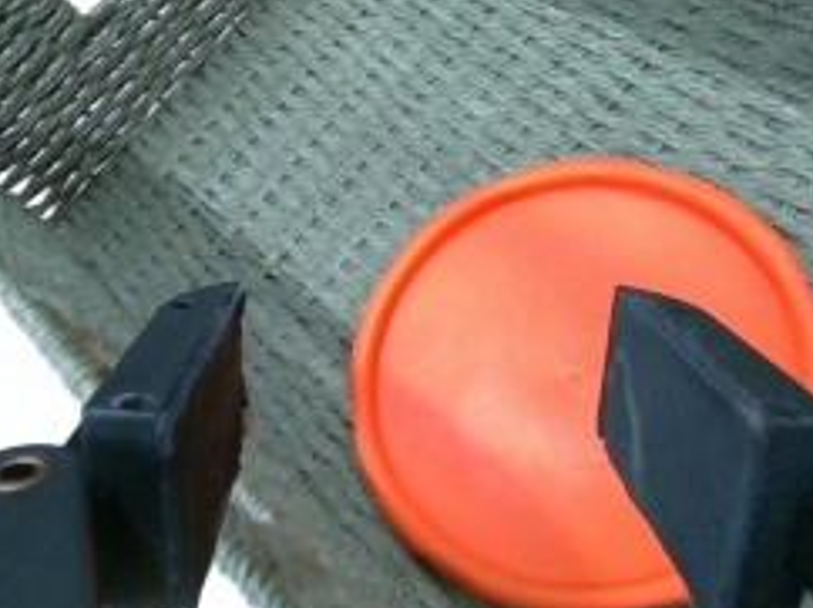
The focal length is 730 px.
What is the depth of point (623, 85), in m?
0.287
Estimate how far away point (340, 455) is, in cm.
27.1
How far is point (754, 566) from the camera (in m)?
0.072
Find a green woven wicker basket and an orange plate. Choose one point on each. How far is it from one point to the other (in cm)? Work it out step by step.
Green woven wicker basket: pixel (371, 41), depth ≈ 34.1 cm
Orange plate: pixel (478, 351), depth ≈ 25.0 cm
Gap across the image ≈ 14.0 cm
Depth gap = 34.1 − 25.0 = 9.1 cm
Total distance = √(gap across the image² + depth gap²) = √(14.0² + 9.1²) = 16.7 cm
